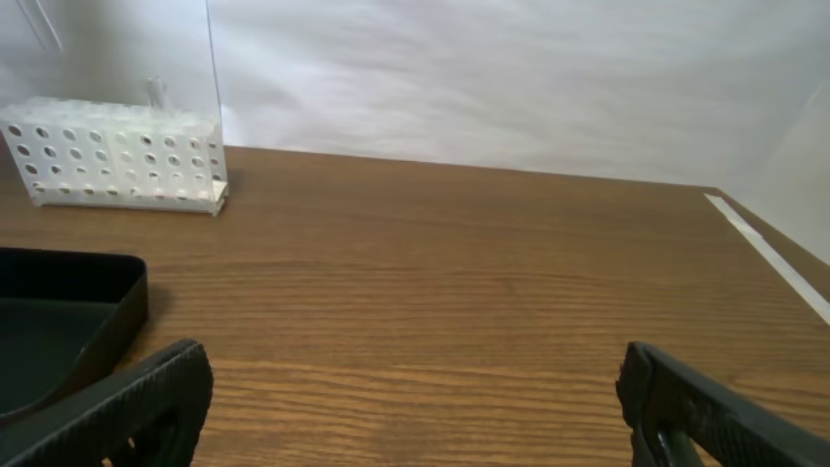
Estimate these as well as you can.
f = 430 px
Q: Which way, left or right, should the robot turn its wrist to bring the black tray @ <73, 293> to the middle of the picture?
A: left
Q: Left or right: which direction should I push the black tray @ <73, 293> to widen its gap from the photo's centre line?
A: left
